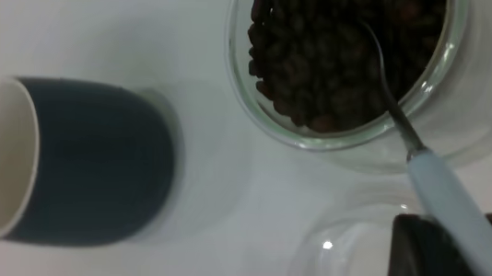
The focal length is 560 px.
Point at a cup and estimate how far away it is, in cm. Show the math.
Location: (67, 159)
Opposite edges: (59, 245), (74, 80)
Size in pixels = √((74 − 59)² + (245 − 80)²) = 166 px
Real size ≈ 8.7 cm
Depth = focal length × real size ÷ size in pixels = 560 × 8.7 ÷ 166 = 29.3 cm
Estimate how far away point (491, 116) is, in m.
0.220
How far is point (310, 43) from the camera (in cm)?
19.2
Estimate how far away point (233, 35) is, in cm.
20.8
